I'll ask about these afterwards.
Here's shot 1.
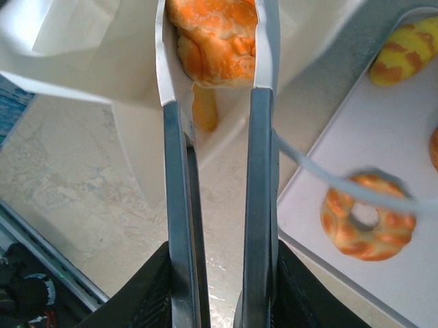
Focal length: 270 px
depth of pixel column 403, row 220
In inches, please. ~12 in
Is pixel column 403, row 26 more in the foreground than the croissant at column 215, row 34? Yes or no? No
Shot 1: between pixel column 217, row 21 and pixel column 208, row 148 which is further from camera Pixel column 208, row 148
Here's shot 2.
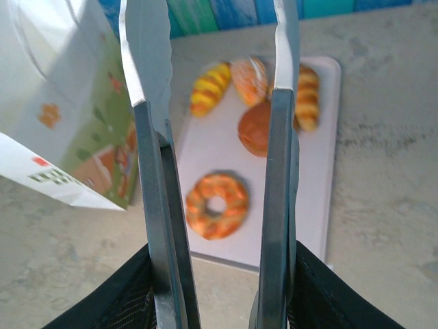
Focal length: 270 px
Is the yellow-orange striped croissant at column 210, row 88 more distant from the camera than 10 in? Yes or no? Yes
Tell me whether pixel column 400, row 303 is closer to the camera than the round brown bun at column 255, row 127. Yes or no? Yes
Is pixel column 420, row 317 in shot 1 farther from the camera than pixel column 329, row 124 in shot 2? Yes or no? No
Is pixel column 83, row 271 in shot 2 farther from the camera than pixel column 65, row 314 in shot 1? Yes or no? Yes
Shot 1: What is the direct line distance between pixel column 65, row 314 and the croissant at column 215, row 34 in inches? ~19 in
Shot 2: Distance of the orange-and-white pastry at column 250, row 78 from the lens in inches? ~18 in
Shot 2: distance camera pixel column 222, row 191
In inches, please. ~17 in
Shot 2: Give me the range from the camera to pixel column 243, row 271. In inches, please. ~15 in
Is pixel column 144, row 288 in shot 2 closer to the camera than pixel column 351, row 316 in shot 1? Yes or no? No
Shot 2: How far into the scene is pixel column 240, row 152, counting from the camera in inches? ~18 in
